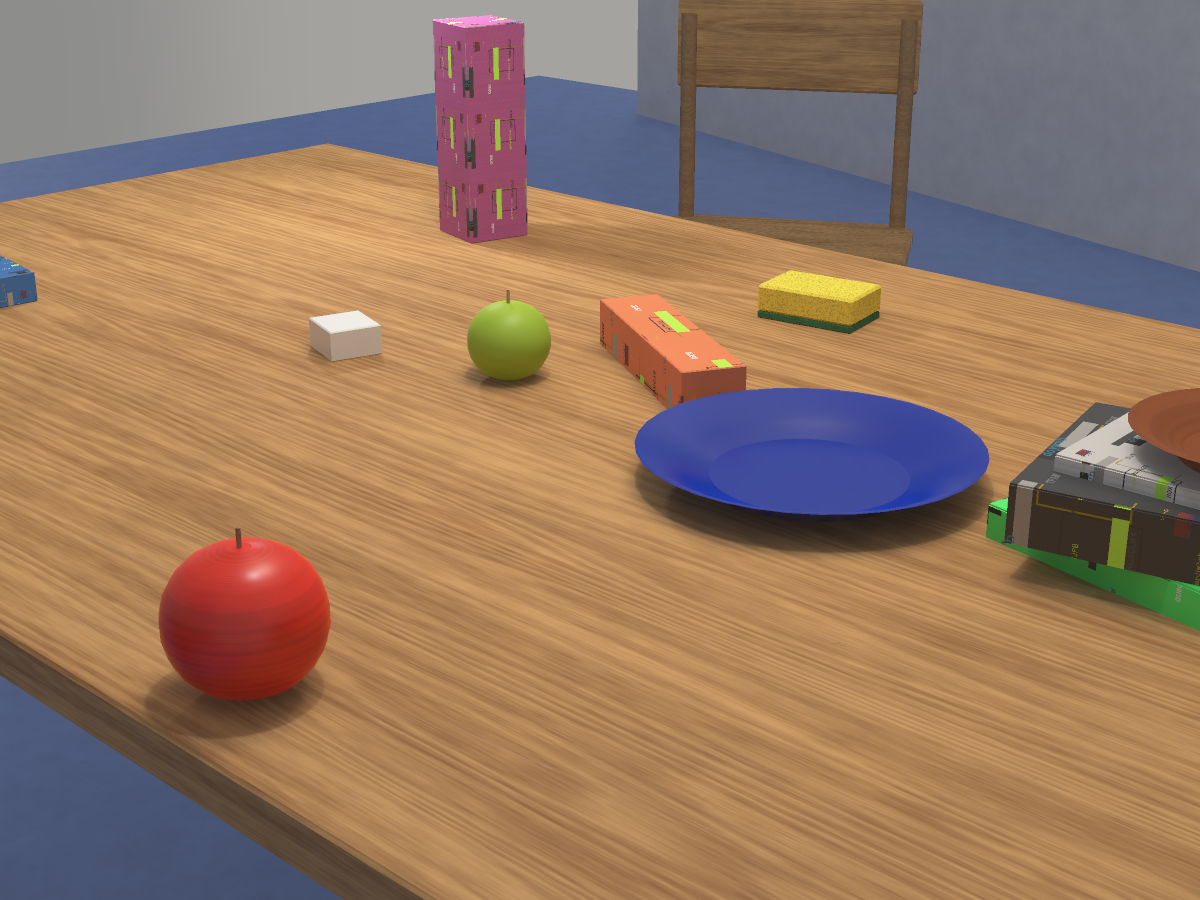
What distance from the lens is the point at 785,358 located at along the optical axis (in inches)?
52.24

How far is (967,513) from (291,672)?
0.44 metres

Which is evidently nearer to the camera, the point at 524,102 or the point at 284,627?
the point at 284,627

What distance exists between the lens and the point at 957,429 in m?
1.12

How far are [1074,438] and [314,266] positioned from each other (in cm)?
80.2

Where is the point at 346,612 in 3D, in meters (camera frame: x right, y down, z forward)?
(-0.135, 0.087, 0.922)

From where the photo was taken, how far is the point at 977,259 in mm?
4641

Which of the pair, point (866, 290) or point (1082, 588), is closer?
point (1082, 588)

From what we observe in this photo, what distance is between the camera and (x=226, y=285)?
152.0 cm

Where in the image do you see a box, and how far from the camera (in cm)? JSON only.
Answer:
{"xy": [667, 350], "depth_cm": 122.5}

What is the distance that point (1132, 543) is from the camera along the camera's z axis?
915 millimetres

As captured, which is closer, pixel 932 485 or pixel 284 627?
pixel 284 627

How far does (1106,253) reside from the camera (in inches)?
184.97

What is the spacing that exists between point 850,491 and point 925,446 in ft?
0.26

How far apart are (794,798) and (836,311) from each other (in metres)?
0.69

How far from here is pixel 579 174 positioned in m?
5.65

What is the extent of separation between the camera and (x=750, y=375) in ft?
4.23

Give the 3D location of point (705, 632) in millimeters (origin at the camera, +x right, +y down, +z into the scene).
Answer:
(55, 95, 900)
